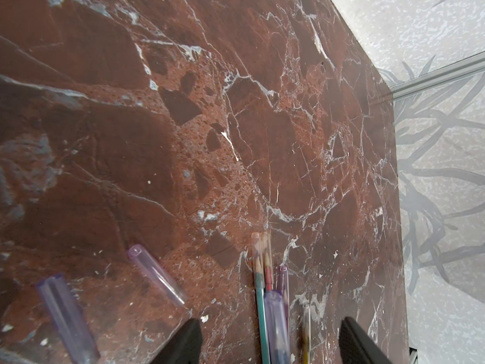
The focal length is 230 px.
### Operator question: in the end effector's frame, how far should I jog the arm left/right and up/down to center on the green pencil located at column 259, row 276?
Left 0.4 inches / down 2.4 inches.

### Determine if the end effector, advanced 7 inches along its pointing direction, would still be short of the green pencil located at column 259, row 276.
No.

